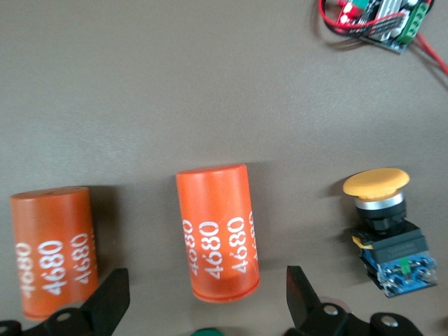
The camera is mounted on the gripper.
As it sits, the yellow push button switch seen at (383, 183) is 2.8 cm tall.
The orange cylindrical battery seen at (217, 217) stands 4.5 cm high.
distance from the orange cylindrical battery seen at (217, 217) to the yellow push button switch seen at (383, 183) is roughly 10.6 cm
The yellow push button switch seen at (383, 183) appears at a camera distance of 16.9 cm.
